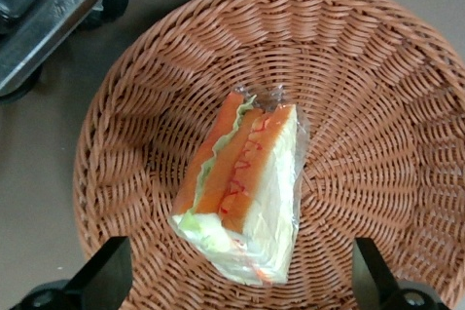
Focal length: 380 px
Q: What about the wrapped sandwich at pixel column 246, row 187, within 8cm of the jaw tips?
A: yes
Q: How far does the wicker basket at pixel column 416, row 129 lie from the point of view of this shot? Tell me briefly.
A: Its depth is about 29.8cm.
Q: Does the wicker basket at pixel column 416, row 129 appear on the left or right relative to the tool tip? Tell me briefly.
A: Right, I think.
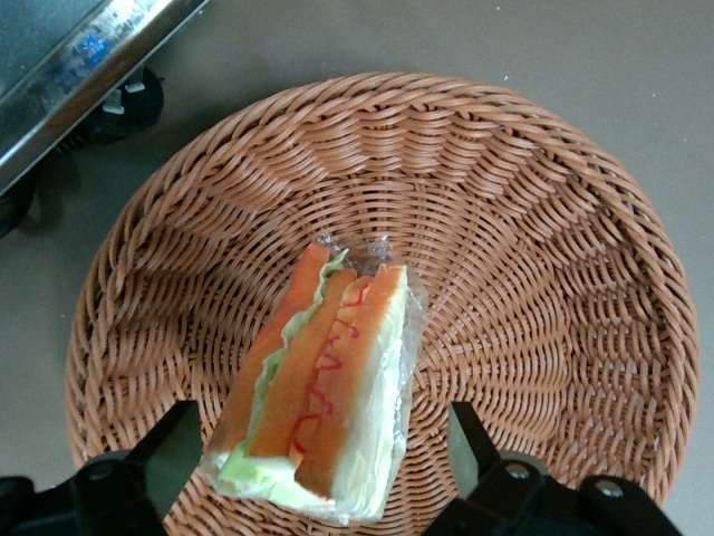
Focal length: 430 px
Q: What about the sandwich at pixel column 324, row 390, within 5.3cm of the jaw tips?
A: yes
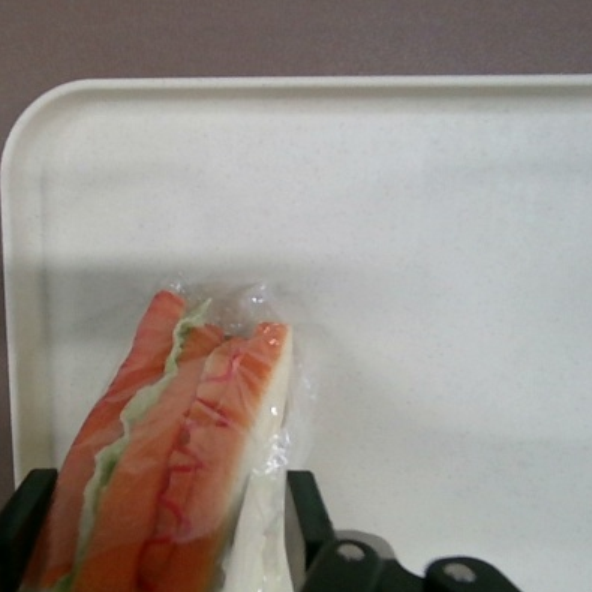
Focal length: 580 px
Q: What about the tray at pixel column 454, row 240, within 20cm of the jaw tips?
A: yes
